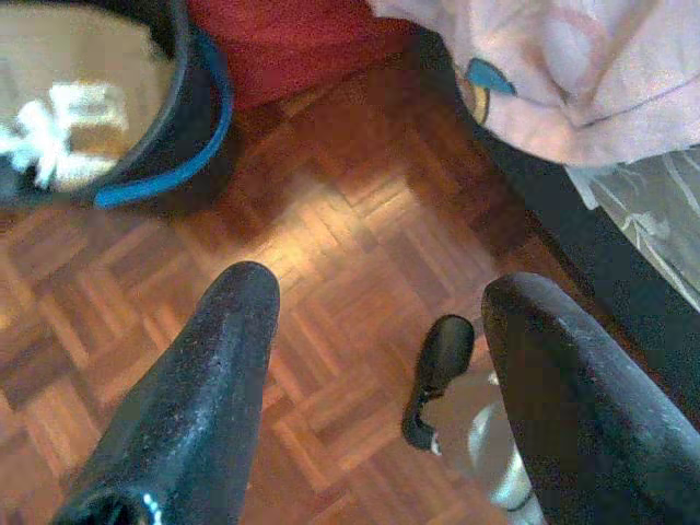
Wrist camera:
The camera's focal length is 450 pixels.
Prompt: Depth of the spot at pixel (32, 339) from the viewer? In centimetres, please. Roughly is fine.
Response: Around 68 centimetres.

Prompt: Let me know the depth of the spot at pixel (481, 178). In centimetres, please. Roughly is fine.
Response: 64 centimetres.

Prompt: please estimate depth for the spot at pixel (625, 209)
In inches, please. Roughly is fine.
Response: Roughly 16 inches from the viewpoint.

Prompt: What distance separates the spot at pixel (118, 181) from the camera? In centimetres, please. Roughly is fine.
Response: Depth: 39 centimetres.

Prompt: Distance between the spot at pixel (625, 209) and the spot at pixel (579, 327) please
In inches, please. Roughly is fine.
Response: About 16 inches, straight-line.

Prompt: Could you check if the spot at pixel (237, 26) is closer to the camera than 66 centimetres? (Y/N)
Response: Y

